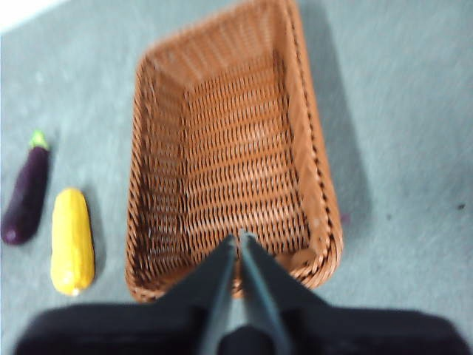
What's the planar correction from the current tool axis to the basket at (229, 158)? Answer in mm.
13 mm to the left and 39 mm down
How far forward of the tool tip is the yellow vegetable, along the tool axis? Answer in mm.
195 mm
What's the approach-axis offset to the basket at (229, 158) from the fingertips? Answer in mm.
226 mm
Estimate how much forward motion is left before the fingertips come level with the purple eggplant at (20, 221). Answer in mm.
277 mm
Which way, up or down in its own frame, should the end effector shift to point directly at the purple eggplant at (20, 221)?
down
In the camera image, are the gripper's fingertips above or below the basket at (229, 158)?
below
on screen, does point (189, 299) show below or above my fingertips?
below
